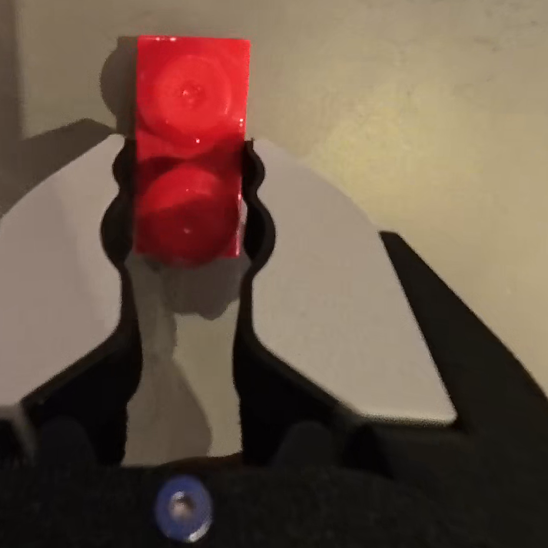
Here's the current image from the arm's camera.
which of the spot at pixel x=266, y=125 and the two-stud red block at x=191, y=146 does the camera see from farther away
The spot at pixel x=266, y=125.
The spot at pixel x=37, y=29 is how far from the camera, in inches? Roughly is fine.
Around 5 inches.
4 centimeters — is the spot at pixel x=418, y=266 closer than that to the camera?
No.
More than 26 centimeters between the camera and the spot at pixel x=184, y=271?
No.
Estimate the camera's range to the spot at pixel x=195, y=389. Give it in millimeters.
Around 180 millimeters.
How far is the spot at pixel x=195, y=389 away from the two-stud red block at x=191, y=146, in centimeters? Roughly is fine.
Around 10 centimeters.
